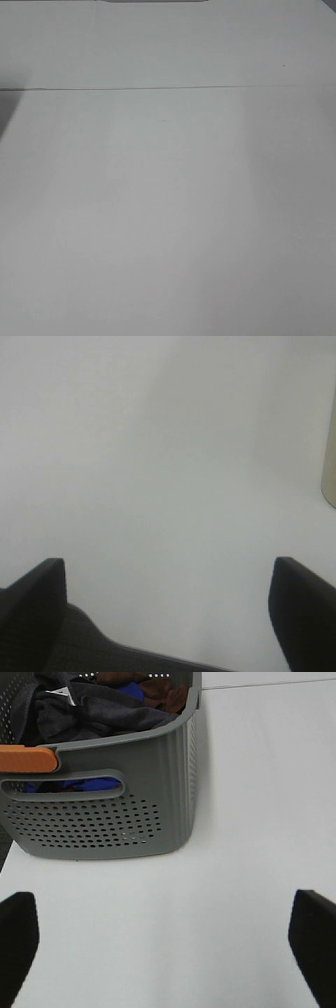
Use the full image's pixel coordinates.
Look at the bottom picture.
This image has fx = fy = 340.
Which one is closer to the lens, the basket at [103, 819] or pixel [248, 731], in this image?
Answer:
Should be the basket at [103, 819].
Of the two, pixel [291, 693] and pixel [205, 884], which one is farther back?
Answer:
It's pixel [291, 693].
From where this photo was taken, how far away is pixel [275, 751]?
Answer:
54.6 centimetres.
Range to pixel [228, 916]?
Answer:
Maybe 38.5 centimetres.
What's the camera's distance to pixel [145, 883]?
Answer:
42.2 centimetres from the camera.
